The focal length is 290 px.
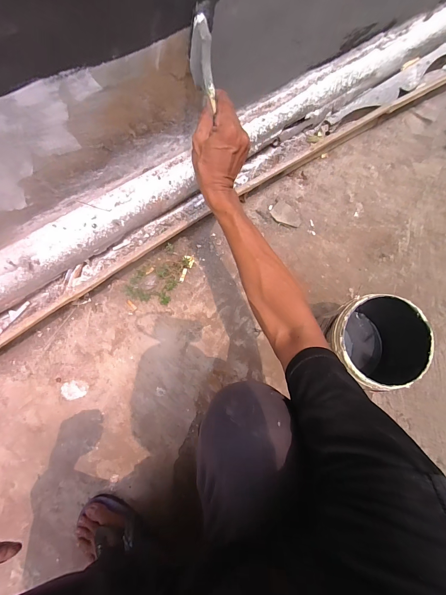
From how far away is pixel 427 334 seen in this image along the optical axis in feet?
1.58

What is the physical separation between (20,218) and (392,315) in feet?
2.39

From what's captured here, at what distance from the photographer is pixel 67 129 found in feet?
1.55

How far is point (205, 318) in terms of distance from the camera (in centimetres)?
63.4

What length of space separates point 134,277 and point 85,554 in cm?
53.1

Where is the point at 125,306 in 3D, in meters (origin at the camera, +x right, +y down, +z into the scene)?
(-0.207, 0.023, 0.628)

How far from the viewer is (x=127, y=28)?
41.2 cm

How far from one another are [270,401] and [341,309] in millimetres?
279

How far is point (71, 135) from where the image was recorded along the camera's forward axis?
1.596ft

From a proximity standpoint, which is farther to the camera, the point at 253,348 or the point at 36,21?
the point at 253,348

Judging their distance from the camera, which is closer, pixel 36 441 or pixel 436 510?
pixel 436 510

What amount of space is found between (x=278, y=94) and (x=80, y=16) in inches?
17.35

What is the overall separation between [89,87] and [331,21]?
1.695 feet

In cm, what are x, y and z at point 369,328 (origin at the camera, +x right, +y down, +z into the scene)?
(31.9, 7.1, 60.1)

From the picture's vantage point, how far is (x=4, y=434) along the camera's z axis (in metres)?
0.55

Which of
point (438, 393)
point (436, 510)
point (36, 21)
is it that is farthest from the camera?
point (438, 393)

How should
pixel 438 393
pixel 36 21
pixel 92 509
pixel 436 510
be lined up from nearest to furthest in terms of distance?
pixel 436 510 < pixel 36 21 < pixel 92 509 < pixel 438 393

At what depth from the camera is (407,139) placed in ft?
2.40

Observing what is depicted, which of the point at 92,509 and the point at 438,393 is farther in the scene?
the point at 438,393

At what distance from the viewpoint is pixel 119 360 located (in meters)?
0.60

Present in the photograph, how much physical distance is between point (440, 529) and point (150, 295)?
0.57 meters

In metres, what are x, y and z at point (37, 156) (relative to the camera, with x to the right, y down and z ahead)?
(-0.284, -0.212, 0.481)

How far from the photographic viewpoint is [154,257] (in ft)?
2.12
